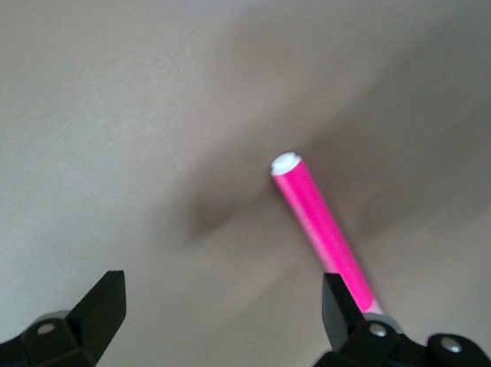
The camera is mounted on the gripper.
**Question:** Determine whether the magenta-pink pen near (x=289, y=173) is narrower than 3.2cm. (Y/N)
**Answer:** Y.

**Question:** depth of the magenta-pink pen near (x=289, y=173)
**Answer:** 171mm.

